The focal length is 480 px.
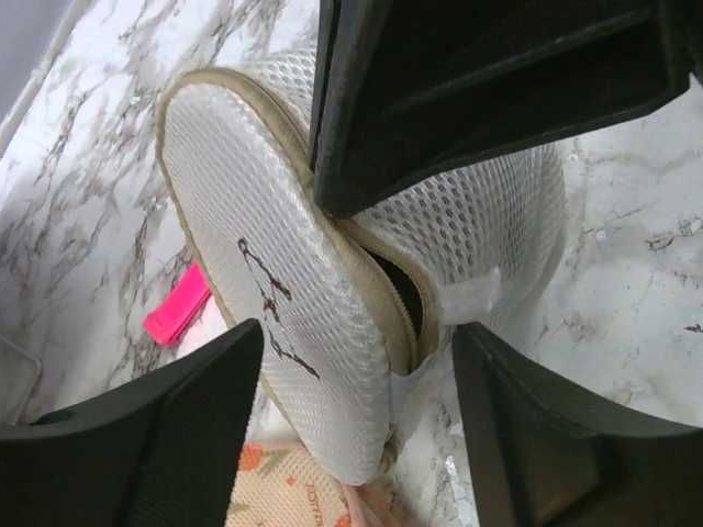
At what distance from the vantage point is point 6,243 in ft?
1.53

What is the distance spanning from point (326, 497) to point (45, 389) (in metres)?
0.28

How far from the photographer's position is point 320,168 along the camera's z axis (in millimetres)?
110

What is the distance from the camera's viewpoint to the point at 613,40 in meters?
0.09

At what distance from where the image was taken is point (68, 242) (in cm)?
43.2

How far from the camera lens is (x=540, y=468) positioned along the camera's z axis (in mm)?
69

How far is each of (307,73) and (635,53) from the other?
0.320 ft

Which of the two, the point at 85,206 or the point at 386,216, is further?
the point at 85,206

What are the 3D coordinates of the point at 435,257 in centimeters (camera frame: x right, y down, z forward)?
(2.3, -0.2, 13.1)

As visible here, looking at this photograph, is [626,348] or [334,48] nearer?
[334,48]

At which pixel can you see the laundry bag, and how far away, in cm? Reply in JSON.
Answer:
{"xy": [272, 253], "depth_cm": 14.6}

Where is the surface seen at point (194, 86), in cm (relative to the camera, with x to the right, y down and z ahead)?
(-4.9, -5.6, 15.3)

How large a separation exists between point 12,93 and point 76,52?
0.09 m

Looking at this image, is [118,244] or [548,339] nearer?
[548,339]

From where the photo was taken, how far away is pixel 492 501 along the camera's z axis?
3.89 inches

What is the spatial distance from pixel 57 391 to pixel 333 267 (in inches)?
14.57

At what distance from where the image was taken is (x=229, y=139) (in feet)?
0.48

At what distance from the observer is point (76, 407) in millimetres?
82
